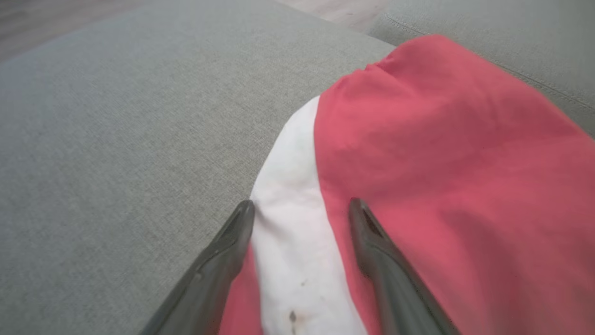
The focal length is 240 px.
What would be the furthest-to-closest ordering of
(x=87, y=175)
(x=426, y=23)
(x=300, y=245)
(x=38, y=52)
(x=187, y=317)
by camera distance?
1. (x=426, y=23)
2. (x=38, y=52)
3. (x=87, y=175)
4. (x=300, y=245)
5. (x=187, y=317)

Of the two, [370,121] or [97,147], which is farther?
[97,147]

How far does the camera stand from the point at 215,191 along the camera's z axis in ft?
0.452

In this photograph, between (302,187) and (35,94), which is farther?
(35,94)

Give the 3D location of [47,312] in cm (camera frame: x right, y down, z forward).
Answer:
(-12.4, 7.1, 10.3)

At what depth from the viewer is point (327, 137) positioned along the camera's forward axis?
107 mm

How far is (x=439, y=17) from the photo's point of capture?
392mm

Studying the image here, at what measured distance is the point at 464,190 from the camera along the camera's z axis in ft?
0.312

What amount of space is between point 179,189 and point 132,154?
48 mm

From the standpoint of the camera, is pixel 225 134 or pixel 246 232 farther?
pixel 225 134

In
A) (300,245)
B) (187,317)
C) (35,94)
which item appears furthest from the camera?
(35,94)

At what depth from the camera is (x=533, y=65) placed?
0.331 m

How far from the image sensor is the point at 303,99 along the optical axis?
7.49 inches

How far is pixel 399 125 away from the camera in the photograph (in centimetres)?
9.8

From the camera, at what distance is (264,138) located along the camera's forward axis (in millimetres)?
163

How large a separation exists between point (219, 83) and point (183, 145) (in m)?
0.070

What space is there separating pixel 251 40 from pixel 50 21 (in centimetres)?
157.8

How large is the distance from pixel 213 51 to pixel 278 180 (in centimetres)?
19.2

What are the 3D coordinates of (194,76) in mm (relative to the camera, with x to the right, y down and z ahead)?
(-89, -79, 209)

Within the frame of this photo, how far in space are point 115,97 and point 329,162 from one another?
19.4 cm

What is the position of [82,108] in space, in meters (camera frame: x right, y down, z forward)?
(-0.172, -0.047, 0.186)

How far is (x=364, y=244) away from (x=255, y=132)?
0.374 feet

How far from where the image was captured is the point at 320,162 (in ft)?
0.342
